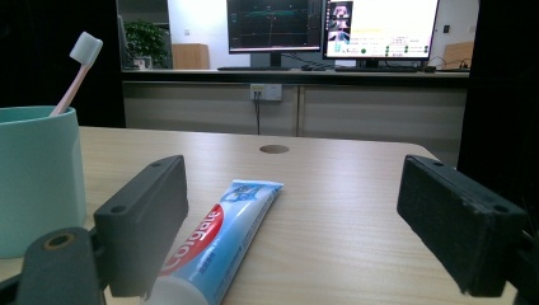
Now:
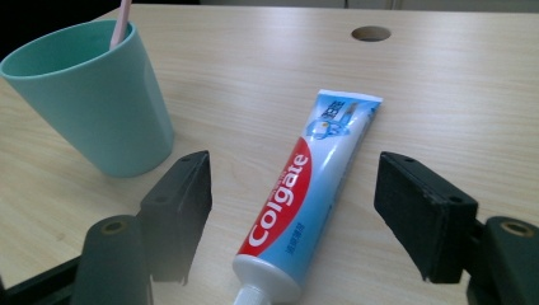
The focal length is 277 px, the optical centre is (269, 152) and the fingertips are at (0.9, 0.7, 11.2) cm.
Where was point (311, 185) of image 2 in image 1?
[222, 228]
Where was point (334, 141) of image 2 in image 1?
[244, 203]
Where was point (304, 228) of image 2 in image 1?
[215, 255]
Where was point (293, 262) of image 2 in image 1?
[203, 279]
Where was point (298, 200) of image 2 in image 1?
[209, 237]
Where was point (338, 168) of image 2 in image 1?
[247, 221]
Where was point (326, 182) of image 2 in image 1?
[236, 229]
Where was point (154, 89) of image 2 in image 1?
[78, 163]
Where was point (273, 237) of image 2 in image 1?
[185, 261]
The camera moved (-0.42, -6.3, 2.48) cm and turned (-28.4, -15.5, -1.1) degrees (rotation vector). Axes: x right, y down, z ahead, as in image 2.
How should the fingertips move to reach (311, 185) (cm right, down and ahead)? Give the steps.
Match in image 1: (222, 228)
Lens distortion: small
With the camera's turn undone = (222, 228) rotated by (28.4, 15.5, 1.1) degrees = (299, 87)
Parallax in y = 87 - 185 = -98 px
Pixels from centre = 87 - 152 = -65 px
Depth = (focal length * move down - pixels from centre * move ahead) / parallax = (277 * (-6.3) - (-65) * 2.48) / (-98) = (-1745.1 - (-161.2)) / (-98) = -1583.9 / (-98) = 16.2 cm
Right of the camera = (x - centre x) * depth / focal length = (311 - 269) * 16.2 / 277 = 2.5 cm
Down from the camera = (y - centre y) * depth / focal length = (185 - 152) * 16.2 / 277 = 1.9 cm
Offset = (right, down, depth) - fingertips = (2.5, 1.9, 16.2) - (0.9, 0.7, 11.2) = (1.6, 1.2, 5.0) cm
Would closing now pinch that exact spot? no
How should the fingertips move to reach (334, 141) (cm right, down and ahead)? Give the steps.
Match in image 1: (244, 203)
Lens distortion: small
With the camera's turn undone = (244, 203) rotated by (28.4, 15.5, 1.1) degrees = (322, 61)
Parallax in y = 61 - 141 = -80 px
Pixels from centre = 61 - 152 = -91 px
Depth = (focal length * move down - pixels from centre * move ahead) / parallax = (277 * (-6.3) - (-91) * 2.48) / (-80) = (-1745.1 - (-225.68)) / (-80) = -1519.42 / (-80) = 19.0 cm
Right of the camera = (x - centre x) * depth / focal length = (334 - 269) * 19.0 / 277 = 4.5 cm
Down from the camera = (y - centre y) * depth / focal length = (141 - 152) * 19.0 / 277 = -0.8 cm
Offset = (right, down, depth) - fingertips = (4.5, -0.8, 19.0) - (0.9, 0.7, 11.2) = (3.6, -1.5, 7.8) cm
Would closing now pinch that exact spot? no
